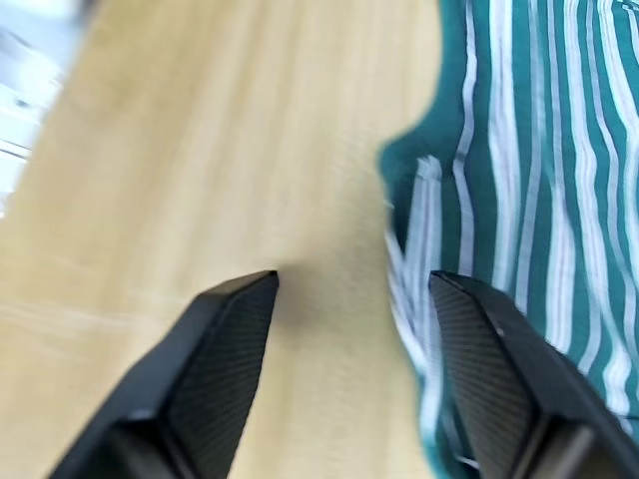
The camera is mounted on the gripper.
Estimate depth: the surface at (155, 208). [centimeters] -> approx. 10.9 centimeters
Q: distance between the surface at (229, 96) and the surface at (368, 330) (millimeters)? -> approx. 108 millimeters
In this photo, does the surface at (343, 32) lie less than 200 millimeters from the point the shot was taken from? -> yes
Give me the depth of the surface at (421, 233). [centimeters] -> approx. 11.5 centimeters
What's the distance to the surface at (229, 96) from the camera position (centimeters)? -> approx. 12.4 centimeters
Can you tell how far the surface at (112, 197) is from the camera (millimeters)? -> approx. 107 millimeters
